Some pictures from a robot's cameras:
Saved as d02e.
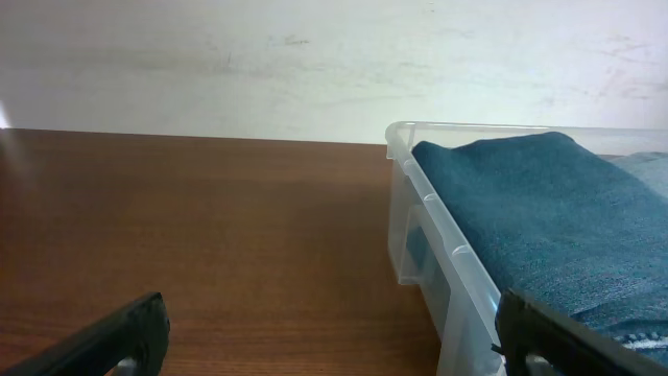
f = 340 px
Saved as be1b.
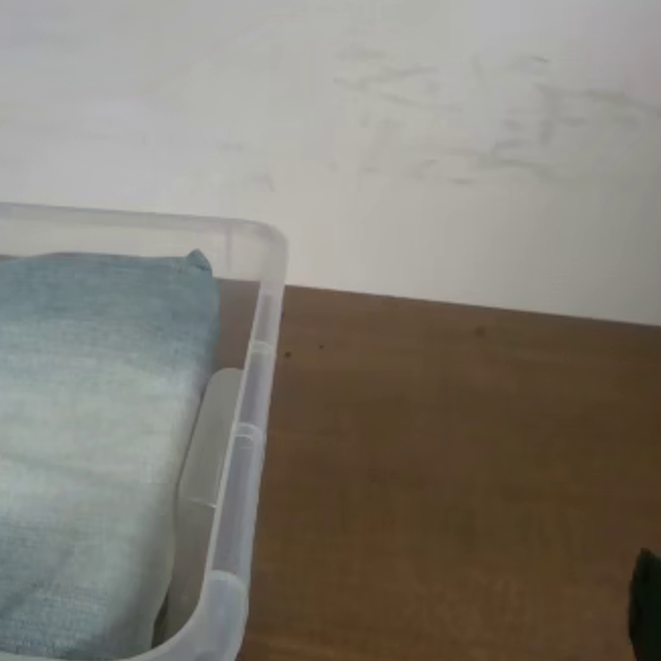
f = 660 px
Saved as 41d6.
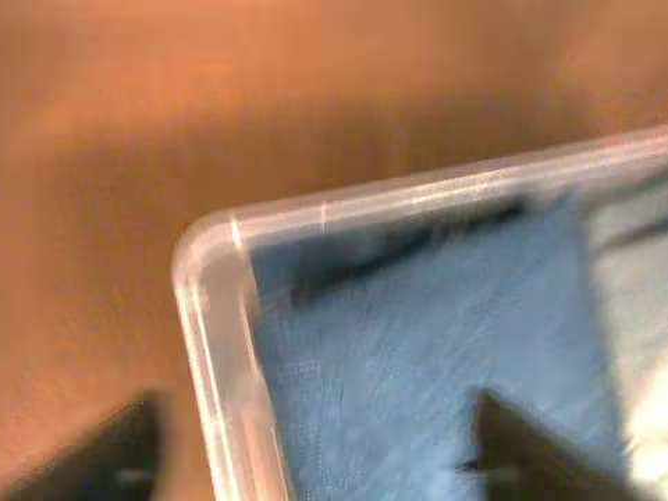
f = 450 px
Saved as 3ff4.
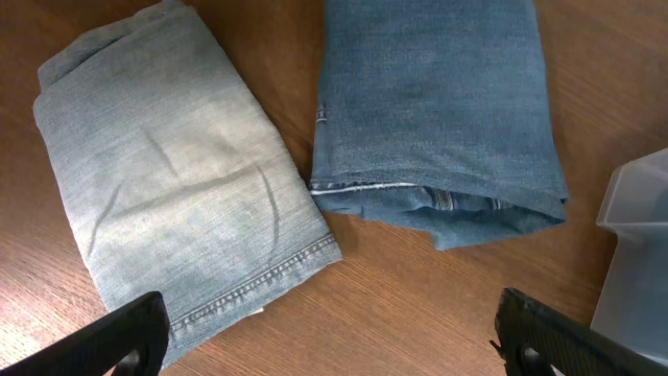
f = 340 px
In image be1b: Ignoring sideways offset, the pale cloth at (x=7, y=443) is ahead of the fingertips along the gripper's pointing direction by 124 mm.
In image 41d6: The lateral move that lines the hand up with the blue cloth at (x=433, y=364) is 54 mm to the right.
